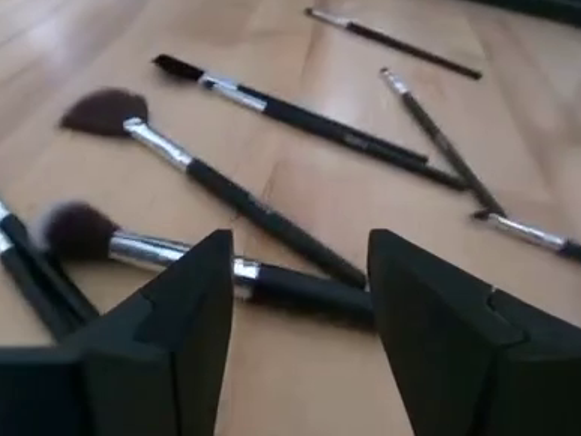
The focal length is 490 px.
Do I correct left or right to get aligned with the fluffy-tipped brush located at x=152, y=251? Left
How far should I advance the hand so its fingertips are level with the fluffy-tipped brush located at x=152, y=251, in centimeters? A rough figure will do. ~4 centimeters
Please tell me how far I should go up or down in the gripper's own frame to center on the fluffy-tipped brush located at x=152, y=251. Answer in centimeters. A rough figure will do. Down by 2 centimeters
